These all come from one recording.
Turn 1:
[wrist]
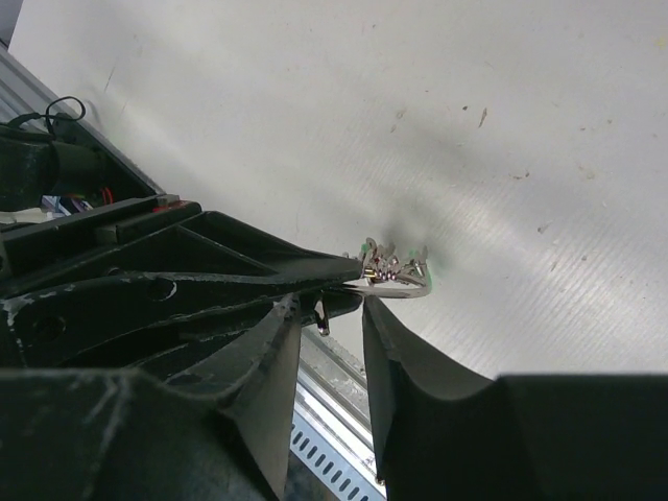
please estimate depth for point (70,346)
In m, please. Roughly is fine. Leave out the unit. 0.12
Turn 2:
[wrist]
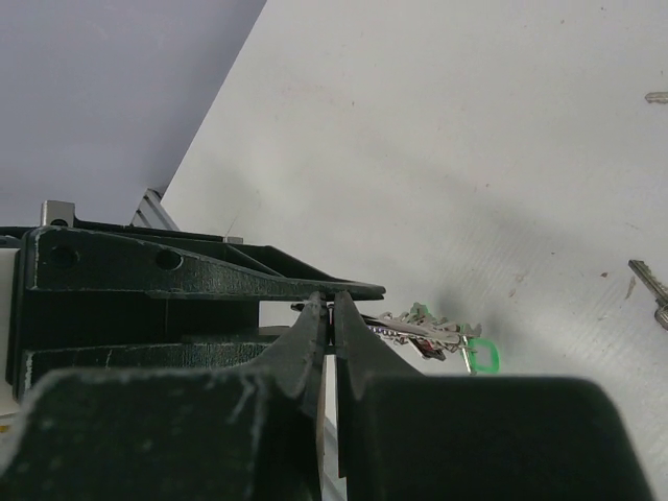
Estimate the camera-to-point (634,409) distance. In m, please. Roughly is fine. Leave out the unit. 0.24
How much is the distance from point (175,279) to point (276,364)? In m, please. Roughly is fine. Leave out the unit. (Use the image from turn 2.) 0.08
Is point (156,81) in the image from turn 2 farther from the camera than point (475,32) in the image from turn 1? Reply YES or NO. YES
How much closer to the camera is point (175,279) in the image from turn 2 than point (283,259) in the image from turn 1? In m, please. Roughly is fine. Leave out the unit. 0.03
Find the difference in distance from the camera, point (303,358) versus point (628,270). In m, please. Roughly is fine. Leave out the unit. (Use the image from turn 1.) 0.12
